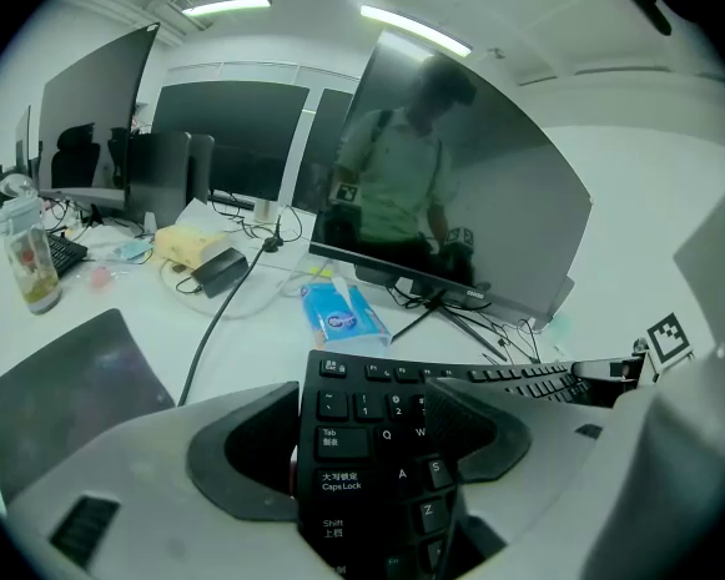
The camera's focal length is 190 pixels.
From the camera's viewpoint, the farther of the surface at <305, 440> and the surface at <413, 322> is the surface at <413, 322>.
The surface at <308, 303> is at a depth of 10.2 in.
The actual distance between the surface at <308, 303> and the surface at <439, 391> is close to 8.3 in.
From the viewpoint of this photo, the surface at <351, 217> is 9.3 in away.
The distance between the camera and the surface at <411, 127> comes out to 7.6 in.
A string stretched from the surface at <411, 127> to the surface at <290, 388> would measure 11.7 in.
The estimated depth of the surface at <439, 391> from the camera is 3.2 in.
